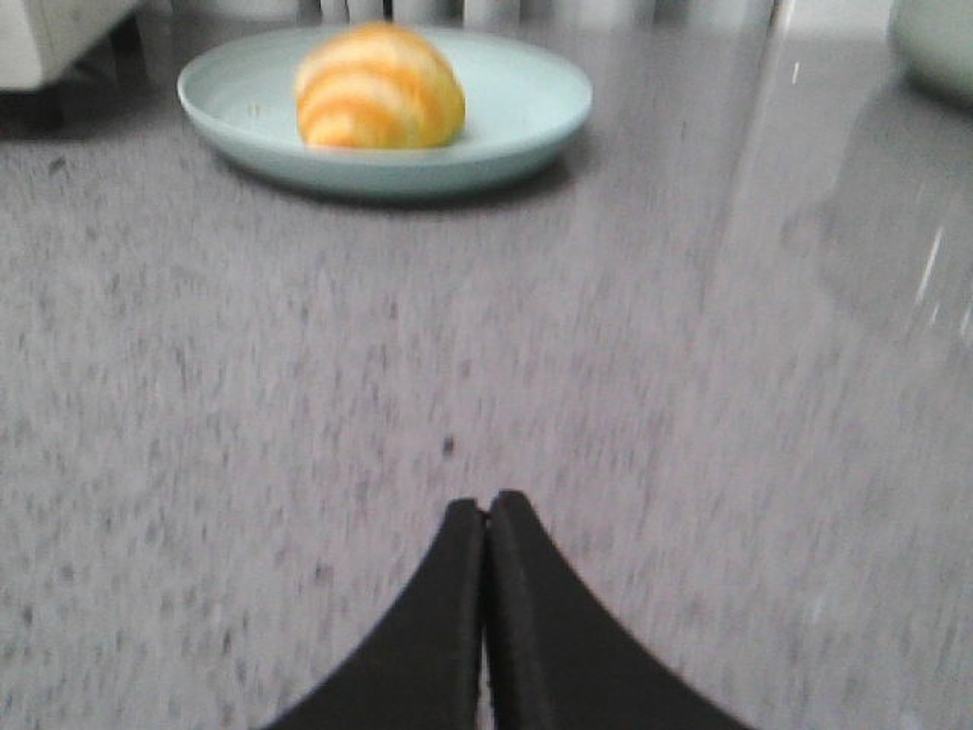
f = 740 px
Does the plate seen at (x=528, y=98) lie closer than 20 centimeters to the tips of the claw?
Nope
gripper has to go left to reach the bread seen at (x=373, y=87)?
Yep
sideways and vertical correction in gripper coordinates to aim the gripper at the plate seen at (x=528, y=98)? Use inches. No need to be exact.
1 inch right, 2 inches up
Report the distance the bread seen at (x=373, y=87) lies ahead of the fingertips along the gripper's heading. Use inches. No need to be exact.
10 inches
